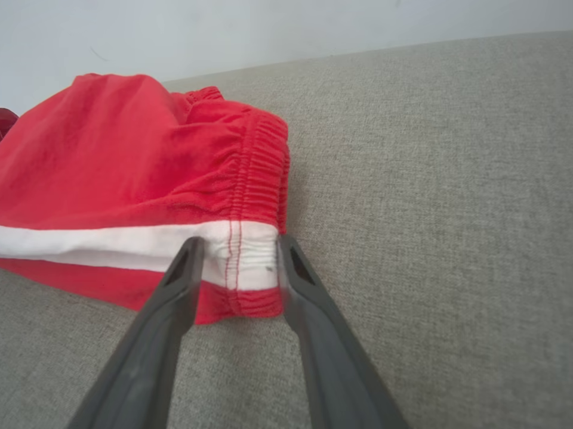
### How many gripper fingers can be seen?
Two gripper fingers can be seen.

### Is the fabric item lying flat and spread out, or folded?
Folded

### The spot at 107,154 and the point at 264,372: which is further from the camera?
spot at 107,154

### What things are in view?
A red fabric item with a white stripe, a grey surface, a pale wall and the dark fingers of a gripper are in view.

